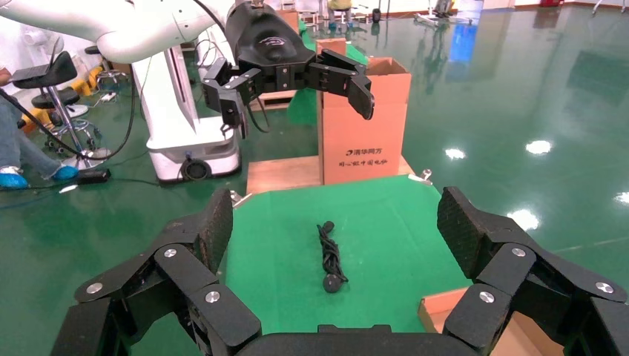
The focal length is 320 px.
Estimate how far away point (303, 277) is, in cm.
69.8
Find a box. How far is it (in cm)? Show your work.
Pixel: (359, 141)
Edges: (318, 121), (404, 121)
Size in the image = 404 − 318 = 86 px
Actual size ≈ 40.7 cm
Depth = focal length × actual size ÷ size in the image = 320 × 40.7 ÷ 86 = 151.4 cm
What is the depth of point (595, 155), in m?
2.088
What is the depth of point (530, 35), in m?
4.316
